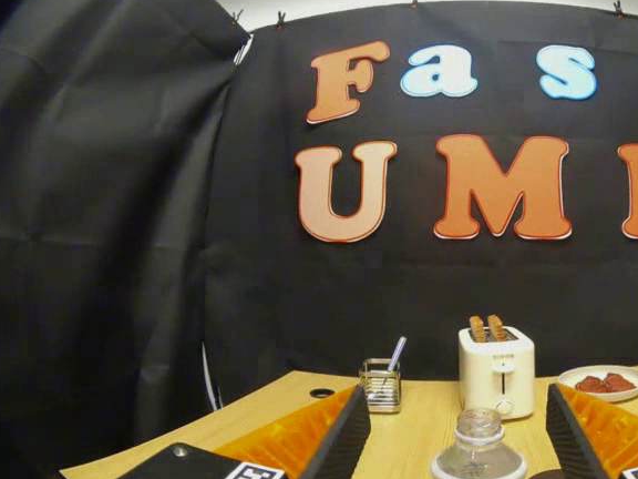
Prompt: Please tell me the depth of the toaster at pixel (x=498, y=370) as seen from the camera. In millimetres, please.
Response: 471 millimetres

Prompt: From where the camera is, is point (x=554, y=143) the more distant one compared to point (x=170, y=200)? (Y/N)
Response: N

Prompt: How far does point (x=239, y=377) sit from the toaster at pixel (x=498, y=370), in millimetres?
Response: 748 millimetres

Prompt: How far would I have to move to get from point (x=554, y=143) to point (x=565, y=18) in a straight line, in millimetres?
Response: 667 millimetres

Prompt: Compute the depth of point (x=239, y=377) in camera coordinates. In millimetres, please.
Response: 971 millimetres

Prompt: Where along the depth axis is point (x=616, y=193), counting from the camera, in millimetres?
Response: 674 millimetres

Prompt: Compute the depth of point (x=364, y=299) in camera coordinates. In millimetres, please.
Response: 898 millimetres

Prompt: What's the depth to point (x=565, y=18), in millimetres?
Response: 833 millimetres

